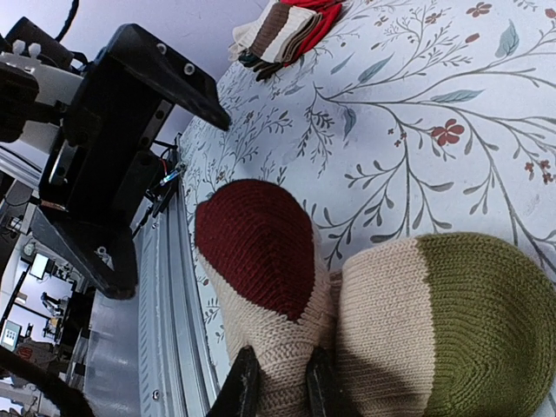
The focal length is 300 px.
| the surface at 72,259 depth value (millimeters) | 116 |
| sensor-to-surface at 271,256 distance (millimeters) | 93 |
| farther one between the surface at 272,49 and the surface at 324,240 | surface at 272,49 |
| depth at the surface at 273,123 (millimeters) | 263 |
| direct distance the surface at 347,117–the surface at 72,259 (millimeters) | 175 |
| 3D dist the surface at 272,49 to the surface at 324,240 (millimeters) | 272 |
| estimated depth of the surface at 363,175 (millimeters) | 146 |
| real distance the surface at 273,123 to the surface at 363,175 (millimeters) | 140 |
